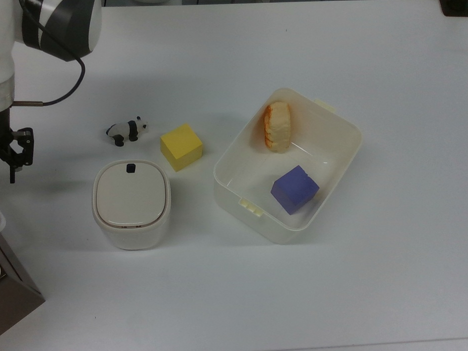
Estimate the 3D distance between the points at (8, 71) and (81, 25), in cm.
10.9
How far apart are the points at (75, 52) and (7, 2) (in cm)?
11.2
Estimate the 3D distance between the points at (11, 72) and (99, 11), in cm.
14.0
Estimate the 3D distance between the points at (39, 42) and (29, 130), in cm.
15.2
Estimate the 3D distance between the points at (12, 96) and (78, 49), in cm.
10.9
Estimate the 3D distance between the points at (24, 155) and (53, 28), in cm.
22.0
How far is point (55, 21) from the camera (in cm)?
56.4
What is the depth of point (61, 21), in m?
0.564
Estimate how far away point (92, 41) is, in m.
0.598
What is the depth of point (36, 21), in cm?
56.6
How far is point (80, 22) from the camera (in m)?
0.570
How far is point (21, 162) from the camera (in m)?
0.714
